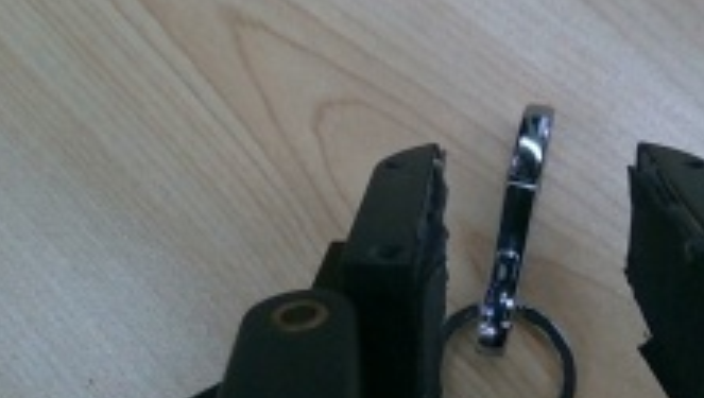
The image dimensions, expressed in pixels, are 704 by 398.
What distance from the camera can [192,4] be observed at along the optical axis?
161 millimetres

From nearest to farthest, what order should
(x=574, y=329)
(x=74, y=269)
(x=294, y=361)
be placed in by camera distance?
(x=294, y=361) < (x=574, y=329) < (x=74, y=269)

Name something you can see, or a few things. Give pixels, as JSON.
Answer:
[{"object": "key ring", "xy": [508, 294]}]

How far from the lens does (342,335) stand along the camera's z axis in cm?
6.9

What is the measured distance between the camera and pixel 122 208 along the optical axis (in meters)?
0.158

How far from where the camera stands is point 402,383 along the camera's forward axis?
3.08 inches

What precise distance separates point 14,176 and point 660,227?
137 mm

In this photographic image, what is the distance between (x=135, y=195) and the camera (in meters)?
0.158

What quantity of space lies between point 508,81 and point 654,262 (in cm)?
6.8

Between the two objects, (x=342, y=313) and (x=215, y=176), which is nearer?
(x=342, y=313)

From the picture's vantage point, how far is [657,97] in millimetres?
138

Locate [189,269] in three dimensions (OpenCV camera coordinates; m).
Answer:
(-0.033, 0.014, 0.154)

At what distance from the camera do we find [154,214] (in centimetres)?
15.7

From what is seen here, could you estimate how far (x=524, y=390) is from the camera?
0.448 feet

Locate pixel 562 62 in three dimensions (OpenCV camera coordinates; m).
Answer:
(0.045, -0.029, 0.143)

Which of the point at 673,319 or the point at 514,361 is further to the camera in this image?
the point at 514,361

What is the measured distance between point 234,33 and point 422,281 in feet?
0.321
